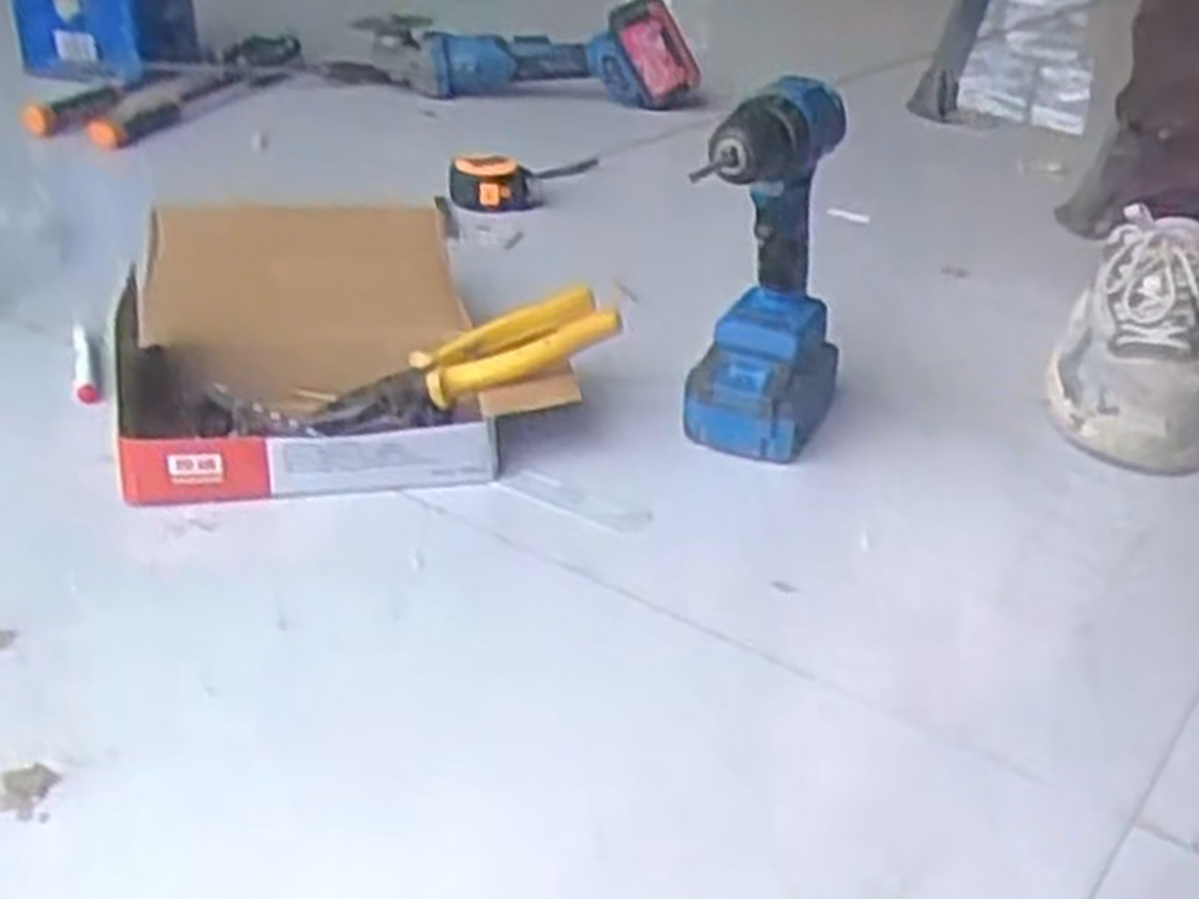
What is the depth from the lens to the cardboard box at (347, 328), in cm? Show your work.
Opposite edges: (111, 396), (579, 378)
Physical size across the view ≈ 31.7 cm
Size in pixels = √((579 − 111)² + (396 − 378)²) = 468 px
Focal length ≈ 1340 px
Depth = focal length × physical size / size in pixels = 1340 × 31.7 / 468 = 90.8 cm
